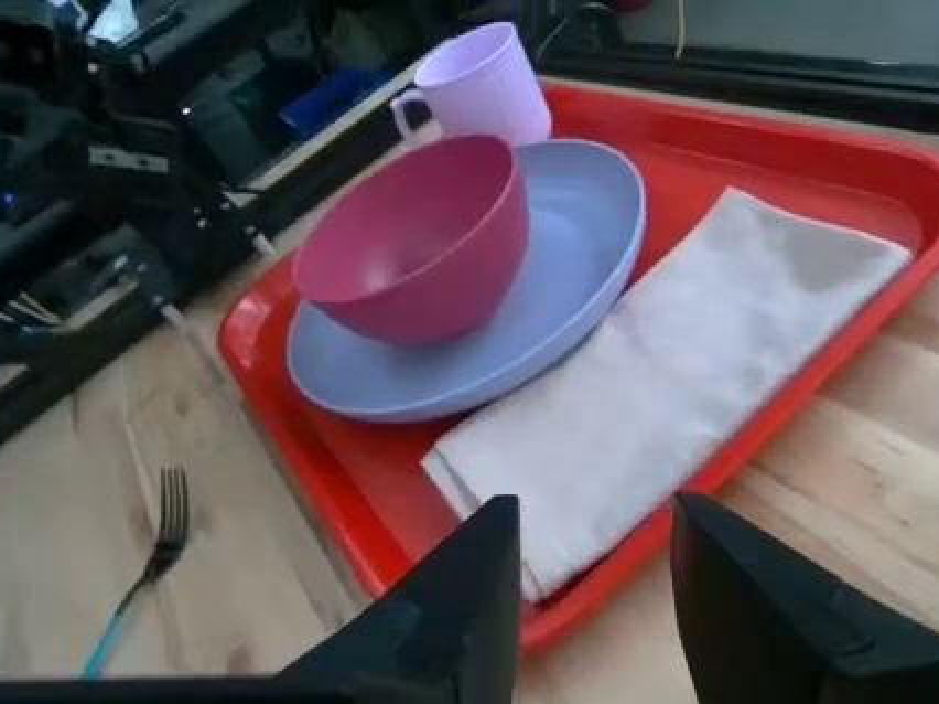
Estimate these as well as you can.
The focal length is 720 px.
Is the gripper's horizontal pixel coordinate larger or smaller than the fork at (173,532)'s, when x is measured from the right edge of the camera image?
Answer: Smaller
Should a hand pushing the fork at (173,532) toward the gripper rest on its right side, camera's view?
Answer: No
